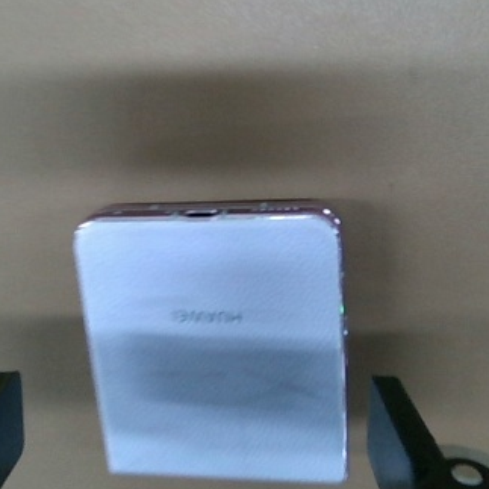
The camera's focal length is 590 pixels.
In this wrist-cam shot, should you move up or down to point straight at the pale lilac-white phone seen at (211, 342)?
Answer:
up
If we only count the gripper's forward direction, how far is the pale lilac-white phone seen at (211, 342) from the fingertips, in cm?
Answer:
0.5
